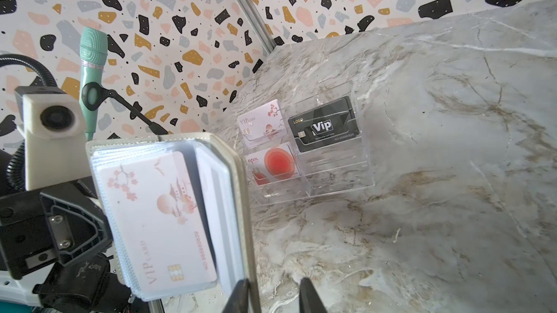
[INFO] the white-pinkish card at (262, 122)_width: 5.4 cm
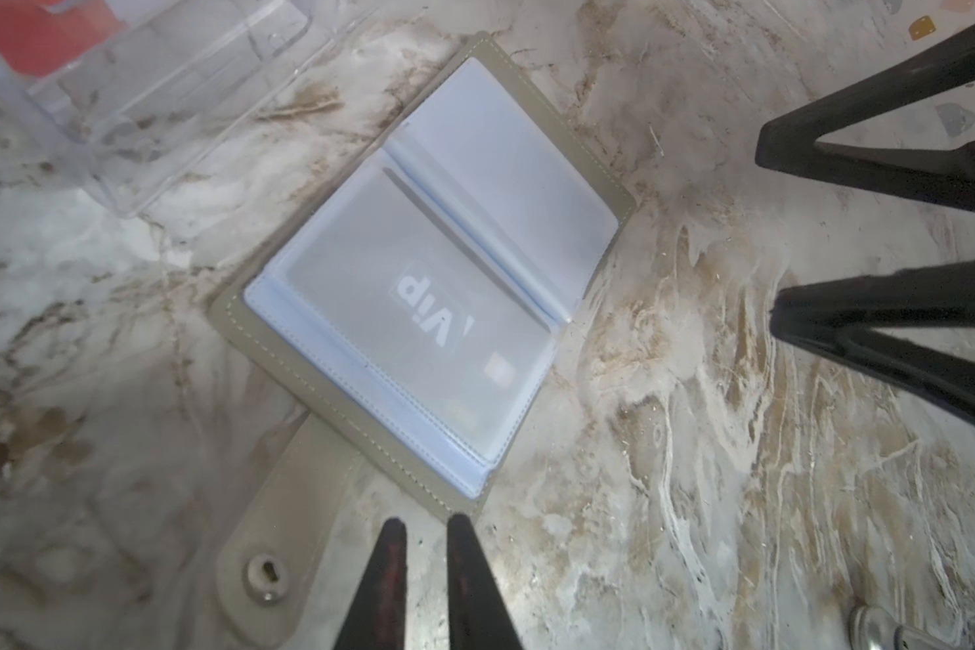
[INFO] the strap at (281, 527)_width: 2.5 cm
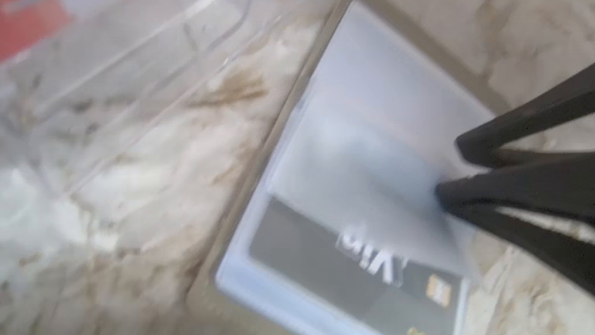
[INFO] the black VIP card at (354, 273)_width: 2.7 cm
